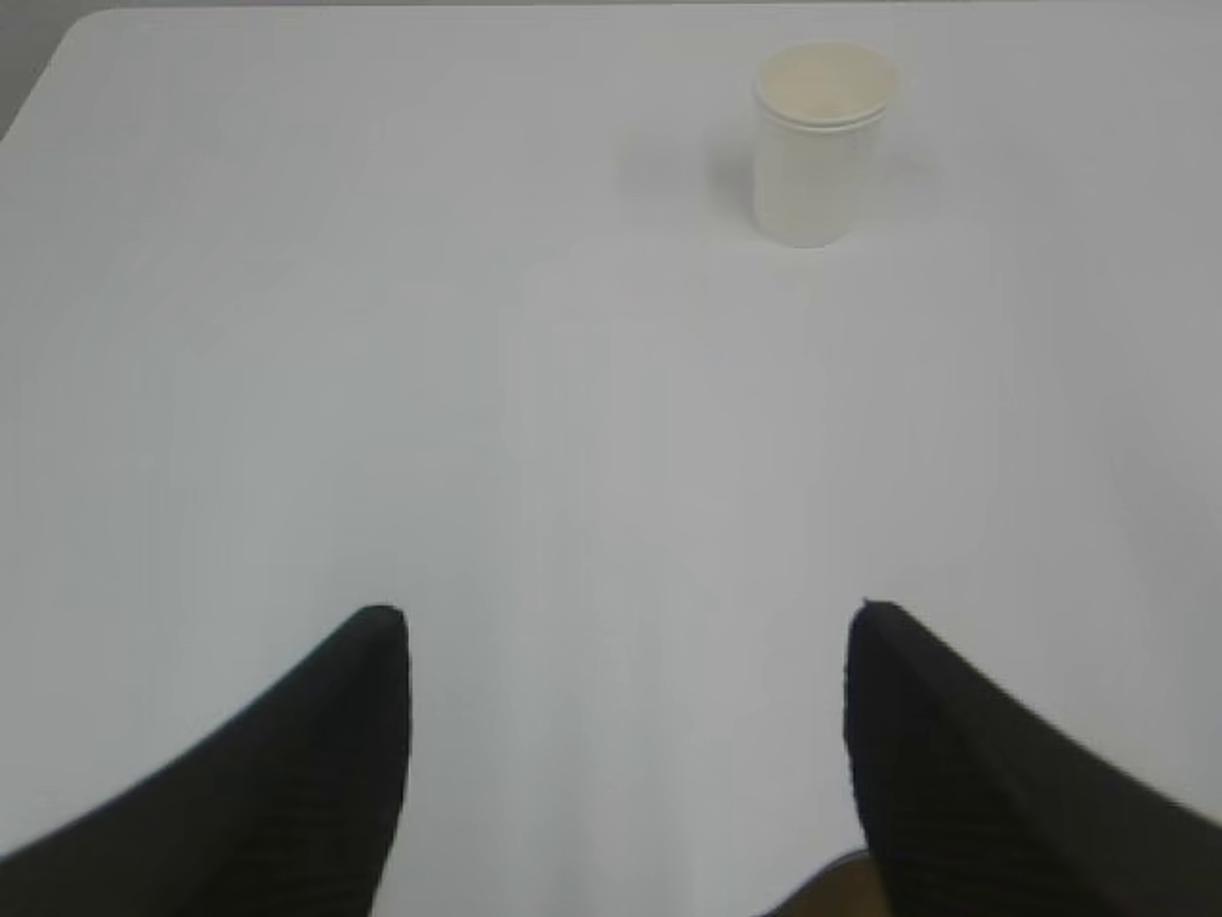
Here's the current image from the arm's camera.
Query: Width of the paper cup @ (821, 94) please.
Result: 0.056 metres
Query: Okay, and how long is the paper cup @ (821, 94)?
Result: 0.099 metres
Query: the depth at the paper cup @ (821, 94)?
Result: 0.480 metres
